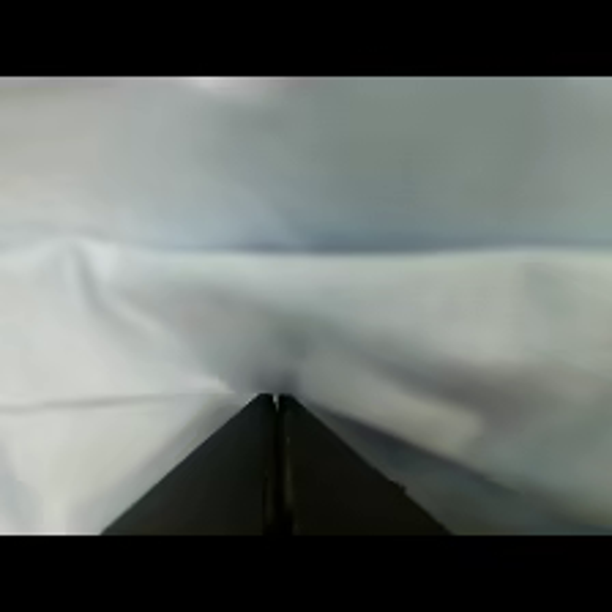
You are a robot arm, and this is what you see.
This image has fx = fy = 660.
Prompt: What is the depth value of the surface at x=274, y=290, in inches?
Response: 7.7

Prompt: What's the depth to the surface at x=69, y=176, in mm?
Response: 187

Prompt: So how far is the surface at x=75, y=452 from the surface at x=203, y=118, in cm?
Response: 11.1

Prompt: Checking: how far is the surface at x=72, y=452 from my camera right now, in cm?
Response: 20.5

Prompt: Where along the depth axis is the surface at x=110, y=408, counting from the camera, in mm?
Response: 206

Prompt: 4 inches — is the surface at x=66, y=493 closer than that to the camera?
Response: No

